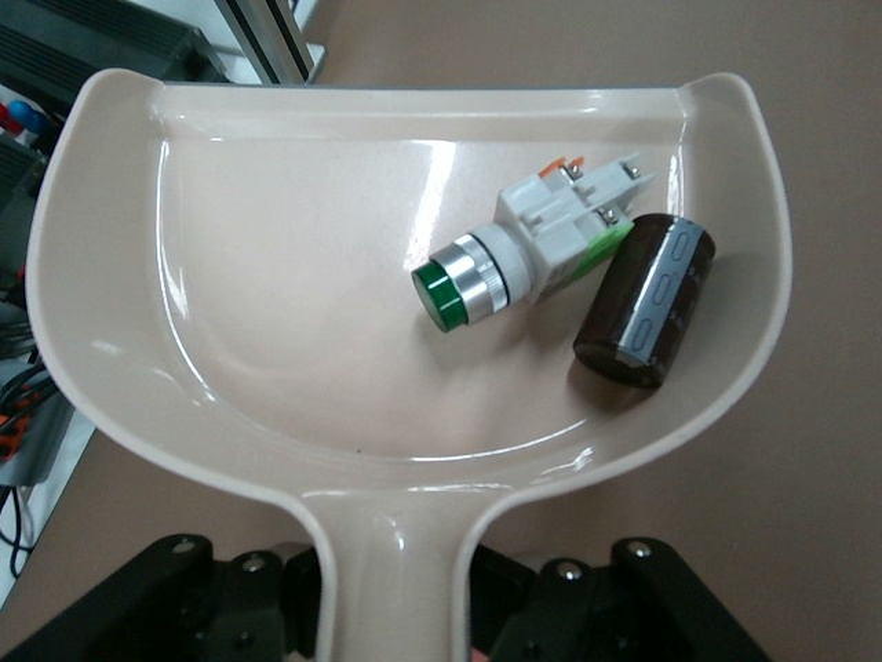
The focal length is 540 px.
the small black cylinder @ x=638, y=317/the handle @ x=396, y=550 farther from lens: The small black cylinder
